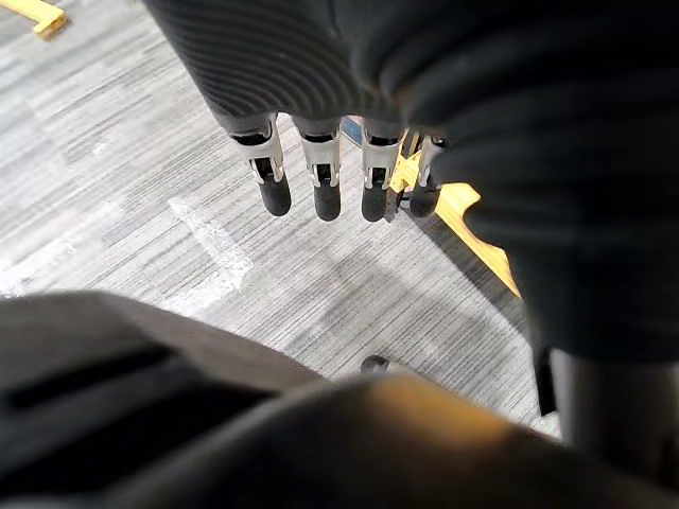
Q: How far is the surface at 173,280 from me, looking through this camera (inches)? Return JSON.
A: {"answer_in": 23.6}
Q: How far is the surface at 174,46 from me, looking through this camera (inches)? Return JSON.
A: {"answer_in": 2.9}
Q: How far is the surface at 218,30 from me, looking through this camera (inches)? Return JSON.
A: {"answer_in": 2.5}
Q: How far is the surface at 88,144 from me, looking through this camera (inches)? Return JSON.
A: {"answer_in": 27.1}
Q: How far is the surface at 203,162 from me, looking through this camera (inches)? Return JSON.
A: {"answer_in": 26.7}
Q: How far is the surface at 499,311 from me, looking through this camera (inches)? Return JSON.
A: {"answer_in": 23.0}
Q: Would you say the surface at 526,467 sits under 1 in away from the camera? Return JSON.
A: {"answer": false}
